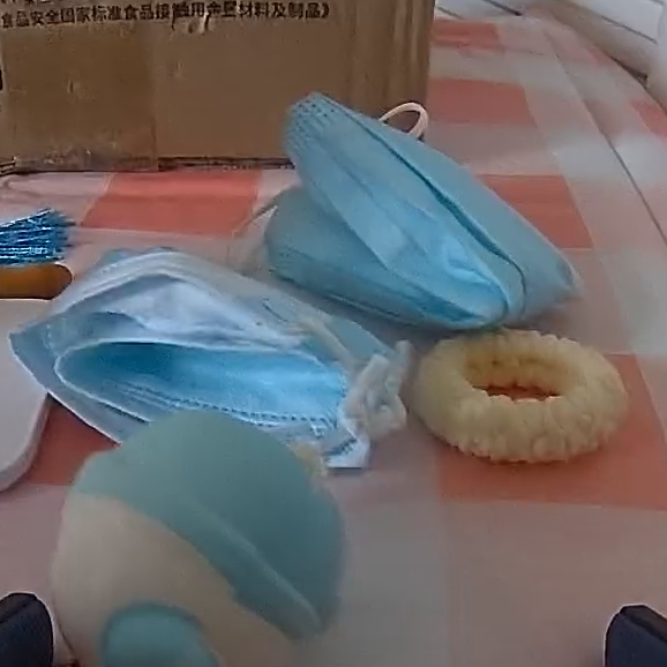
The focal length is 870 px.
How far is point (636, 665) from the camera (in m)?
0.128
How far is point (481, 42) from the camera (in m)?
0.447
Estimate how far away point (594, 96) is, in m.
0.392
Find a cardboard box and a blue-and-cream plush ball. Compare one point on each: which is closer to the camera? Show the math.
Cardboard box: pixel (107, 37), depth ≈ 27.2 cm
Blue-and-cream plush ball: pixel (197, 557), depth ≈ 12.0 cm
Compare the depths: 12.0 < 27.2
Closer: blue-and-cream plush ball
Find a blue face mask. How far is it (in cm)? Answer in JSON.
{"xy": [152, 334], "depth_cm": 17.9}
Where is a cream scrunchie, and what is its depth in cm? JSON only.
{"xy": [499, 427], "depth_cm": 18.3}
